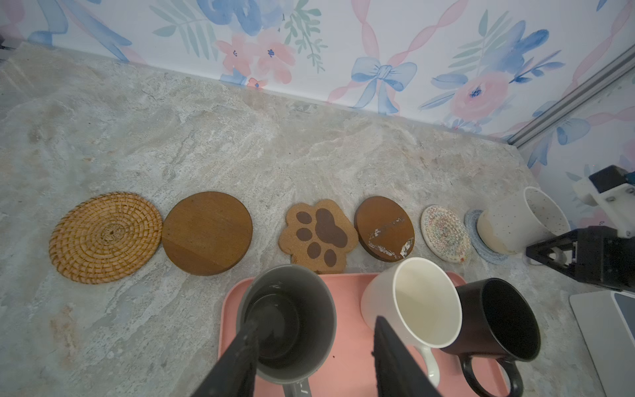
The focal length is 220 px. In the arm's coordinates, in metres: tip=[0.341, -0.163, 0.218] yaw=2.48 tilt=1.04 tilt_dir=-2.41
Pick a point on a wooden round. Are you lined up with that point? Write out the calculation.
Wooden round: pixel (208, 228)
Going straight down, the gripper lands at: (266, 339)
Gap right in the picture ≈ -0.087 m
Gap up in the picture ≈ 0.118 m
Picture right, in the arm's axes = (cos(yaw), sin(yaw)) = (cos(2.48), sin(2.48)) = (-0.789, 0.614)
Picture up, in the arm's axes = (-sin(yaw), cos(yaw)) = (-0.614, -0.789)
Move = gap right × picture right + gap up × picture up = -0.087 × (-0.789, 0.614) + 0.118 × (-0.614, -0.789) = (-0.004, -0.147) m
New position = tip + move = (0.341, -0.163) + (-0.004, -0.147) = (0.337, -0.310) m
Length of the move = √((-0.004)² + (-0.147)²) = 0.147 m
Lined up (within 0.02 m)? 0.147 ≥ 0.02, so no
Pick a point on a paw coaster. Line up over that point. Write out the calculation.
Paw coaster: pixel (318, 237)
Going straight down, the gripper lands at: (266, 339)
Gap right in the picture ≈ 0.064 m
Gap up in the picture ≈ 0.123 m
Picture right, in the arm's axes = (cos(yaw), sin(yaw)) = (cos(2.48), sin(2.48)) = (-0.789, 0.614)
Picture up, in the arm's axes = (-sin(yaw), cos(yaw)) = (-0.614, -0.789)
Move = gap right × picture right + gap up × picture up = 0.064 × (-0.789, 0.614) + 0.123 × (-0.614, -0.789) = (-0.126, -0.058) m
New position = tip + move = (0.341, -0.163) + (-0.126, -0.058) = (0.215, -0.221) m
Length of the move = √((-0.126)² + (-0.058)²) = 0.139 m
Lined up to begin with (within 0.02 m)? 0.139 ≥ 0.02, so no
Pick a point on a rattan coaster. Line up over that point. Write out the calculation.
Rattan coaster: pixel (106, 236)
Going straight down, the gripper lands at: (266, 339)
Gap right in the picture ≈ -0.195 m
Gap up in the picture ≈ 0.099 m
Picture right, in the arm's axes = (cos(yaw), sin(yaw)) = (cos(2.48), sin(2.48)) = (-0.789, 0.614)
Picture up, in the arm's axes = (-sin(yaw), cos(yaw)) = (-0.614, -0.789)
Move = gap right × picture right + gap up × picture up = -0.195 × (-0.789, 0.614) + 0.099 × (-0.614, -0.789) = (0.093, -0.198) m
New position = tip + move = (0.341, -0.163) + (0.093, -0.198) = (0.434, -0.361) m
Length of the move = √(0.093² + (-0.198)²) = 0.219 m
Lined up to begin with (within 0.02 m)? 0.219 ≥ 0.02, so no
